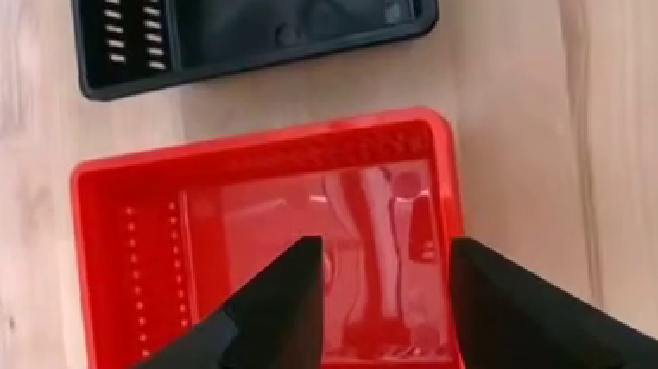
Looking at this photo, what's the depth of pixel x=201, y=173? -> approx. 0.240 m
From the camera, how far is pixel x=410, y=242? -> approx. 0.245 m
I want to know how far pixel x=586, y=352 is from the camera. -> approx. 0.063 m
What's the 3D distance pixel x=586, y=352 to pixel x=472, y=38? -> approx. 0.198 m
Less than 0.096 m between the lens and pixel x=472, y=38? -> no
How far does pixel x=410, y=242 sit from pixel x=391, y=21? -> approx. 0.099 m
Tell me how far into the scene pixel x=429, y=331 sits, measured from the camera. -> approx. 0.243 m
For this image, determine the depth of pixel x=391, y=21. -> approx. 0.249 m
